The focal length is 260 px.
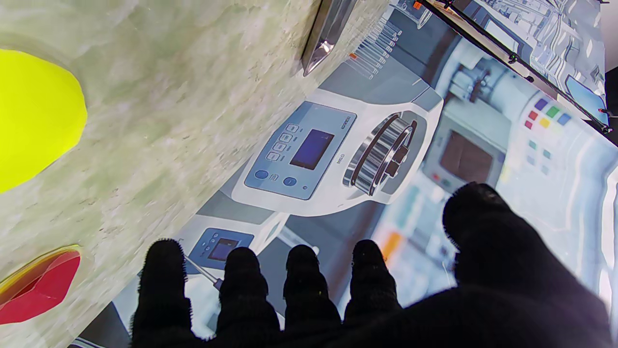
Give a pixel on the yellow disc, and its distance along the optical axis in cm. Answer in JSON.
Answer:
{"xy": [34, 116], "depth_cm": 12.9}

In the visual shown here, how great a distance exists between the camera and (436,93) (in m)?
0.94

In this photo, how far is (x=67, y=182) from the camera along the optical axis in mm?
188

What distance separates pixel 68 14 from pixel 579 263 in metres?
1.21

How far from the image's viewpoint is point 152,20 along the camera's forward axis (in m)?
0.16

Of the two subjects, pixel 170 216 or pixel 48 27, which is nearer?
pixel 48 27

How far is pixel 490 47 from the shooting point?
1161 mm

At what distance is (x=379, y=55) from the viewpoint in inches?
37.57

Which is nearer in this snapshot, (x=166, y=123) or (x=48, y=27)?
(x=48, y=27)

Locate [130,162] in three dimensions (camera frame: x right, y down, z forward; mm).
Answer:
(-160, -11, 238)

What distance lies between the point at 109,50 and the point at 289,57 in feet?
0.96

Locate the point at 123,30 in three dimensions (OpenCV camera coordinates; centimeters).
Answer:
(-10.5, -8.3, 14.9)

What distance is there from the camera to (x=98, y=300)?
0.40 meters

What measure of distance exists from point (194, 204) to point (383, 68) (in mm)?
774

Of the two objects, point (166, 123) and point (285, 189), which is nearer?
point (166, 123)

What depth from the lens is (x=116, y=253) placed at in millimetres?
339

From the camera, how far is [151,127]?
230 mm

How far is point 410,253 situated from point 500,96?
0.81 m
